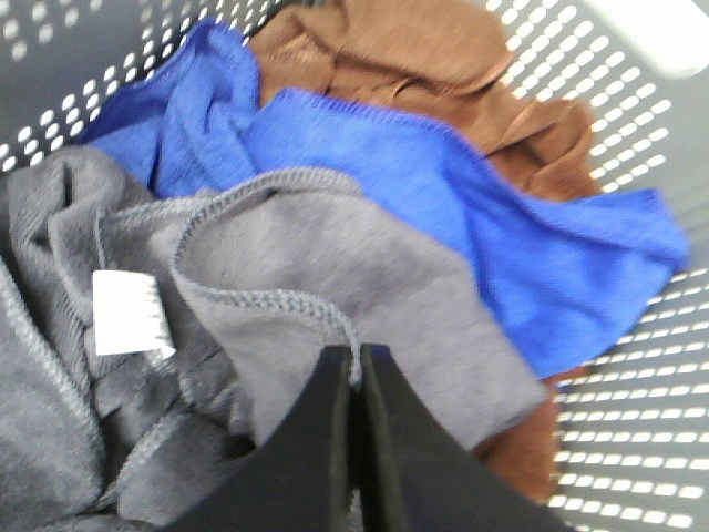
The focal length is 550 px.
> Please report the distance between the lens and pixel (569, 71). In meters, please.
0.277 m
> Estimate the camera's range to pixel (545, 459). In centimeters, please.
22.6 cm
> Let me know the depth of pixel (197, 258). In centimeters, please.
19.3 cm
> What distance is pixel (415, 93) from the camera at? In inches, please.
11.4 in
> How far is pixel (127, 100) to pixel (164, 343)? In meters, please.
0.114 m
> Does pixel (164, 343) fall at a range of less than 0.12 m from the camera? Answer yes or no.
no
